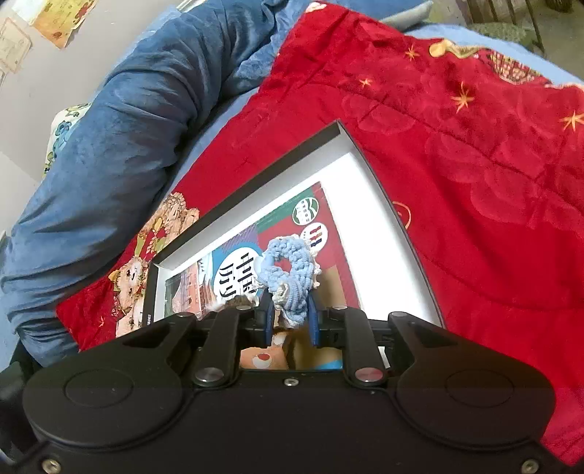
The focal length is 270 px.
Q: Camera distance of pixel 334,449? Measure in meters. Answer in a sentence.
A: Looking through the camera, pixel 334,449 is about 0.03 m away.
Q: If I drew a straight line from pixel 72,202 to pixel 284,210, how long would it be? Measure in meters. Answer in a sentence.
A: The distance of pixel 72,202 from pixel 284,210 is about 0.51 m.
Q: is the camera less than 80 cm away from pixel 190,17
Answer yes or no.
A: yes
